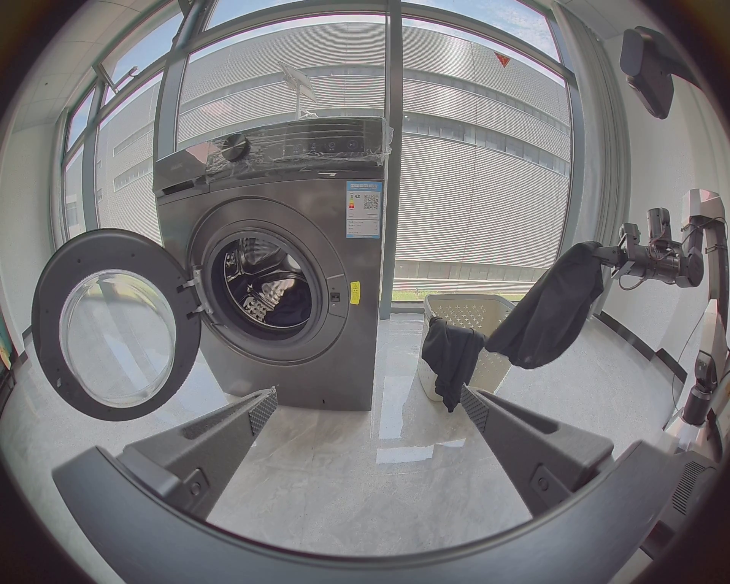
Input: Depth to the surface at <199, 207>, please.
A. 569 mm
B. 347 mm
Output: B
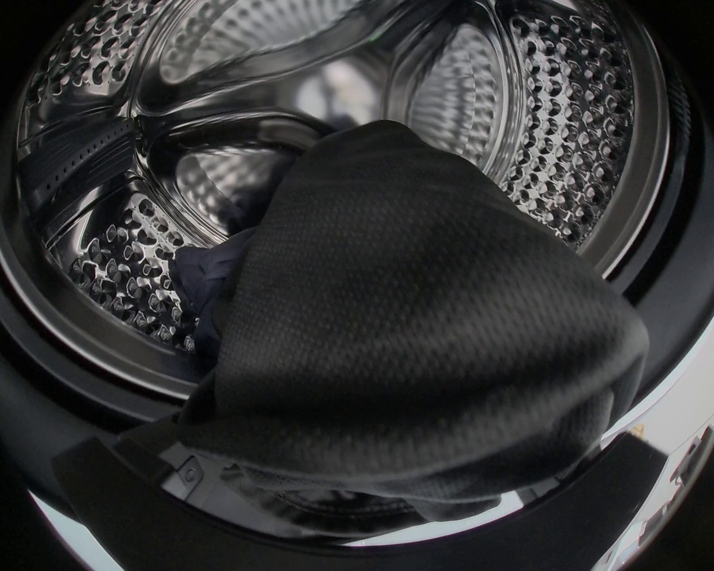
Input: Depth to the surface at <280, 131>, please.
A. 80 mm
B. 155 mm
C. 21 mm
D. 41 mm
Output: B
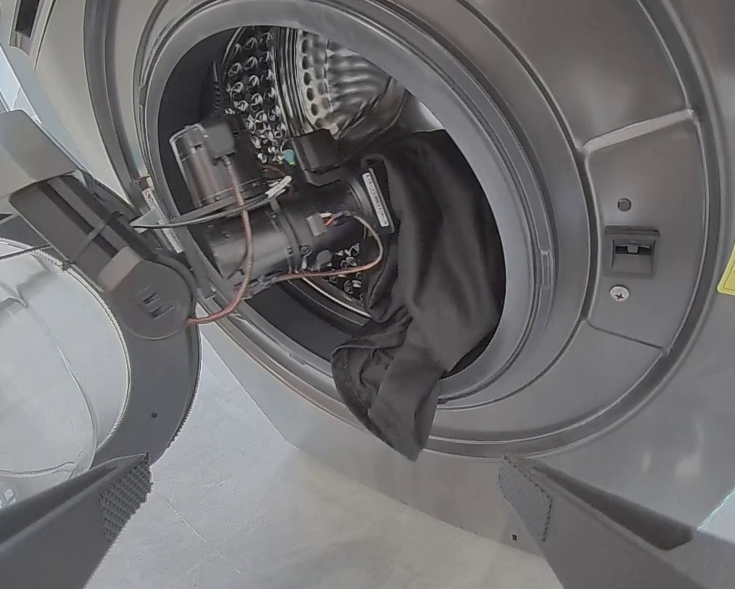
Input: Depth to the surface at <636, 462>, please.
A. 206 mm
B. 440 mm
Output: A
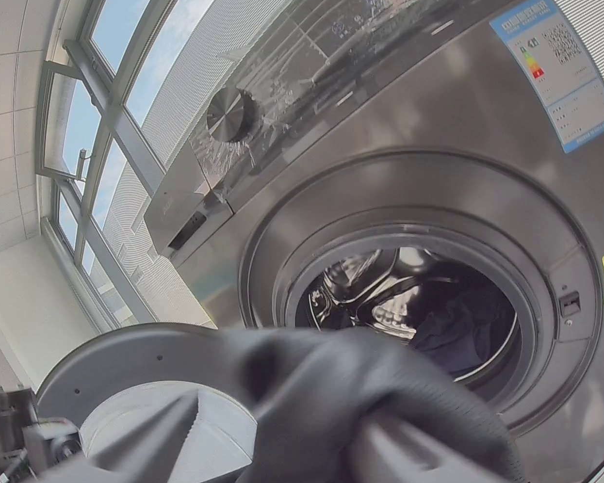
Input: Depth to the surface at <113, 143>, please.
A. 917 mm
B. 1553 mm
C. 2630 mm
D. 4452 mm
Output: B
